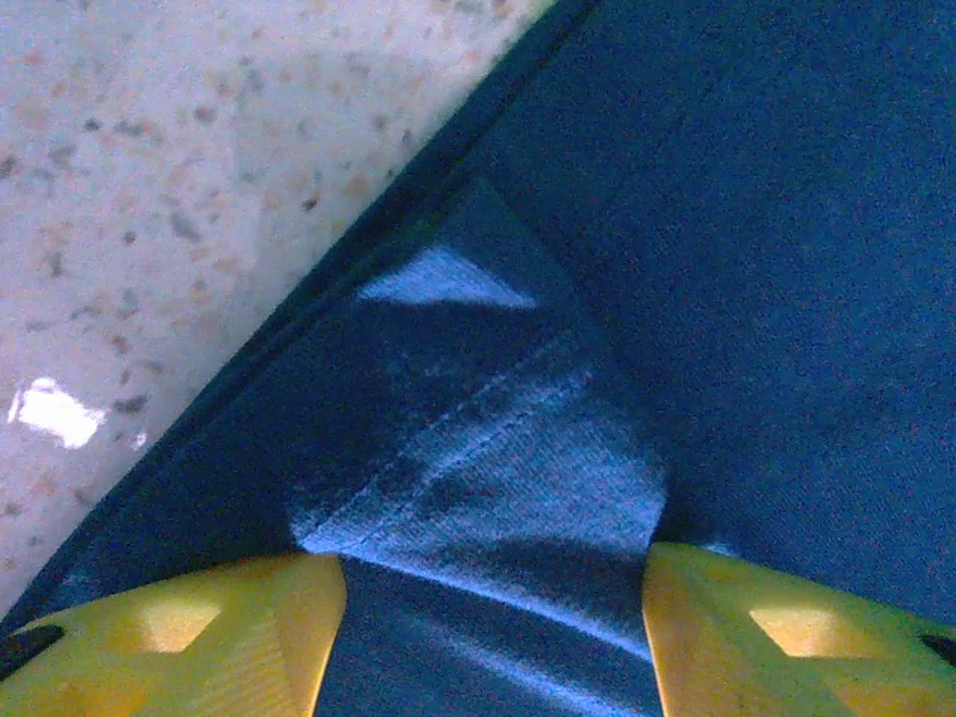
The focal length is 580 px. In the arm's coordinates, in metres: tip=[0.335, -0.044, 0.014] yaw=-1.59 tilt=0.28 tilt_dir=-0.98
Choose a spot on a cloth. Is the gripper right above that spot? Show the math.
Cloth: at (719, 175)
Where the gripper would land: (485, 571)
Gap right in the image ≈ 0.035 m
Gap up in the image ≈ 0.061 m
Image right, in the arm's axes = (cos(yaw), sin(yaw)) = (cos(-1.59), sin(-1.59)) = (-0.019, -1.000)
Image up, in the arm's axes = (-sin(yaw), cos(yaw)) = (1.000, -0.019)
Move = gap right × image right + gap up × image up = 0.035 × (-0.019, -1.000) + 0.061 × (1.000, -0.019) = (0.060, -0.036) m
Target = tip + move = (0.335, -0.044) + (0.060, -0.036) = (0.395, -0.080) m
Distance to move = √(0.060² + (-0.036)²) = 0.070 m
Lined up (within 0.02 m)? 0.070 ≥ 0.02, so no
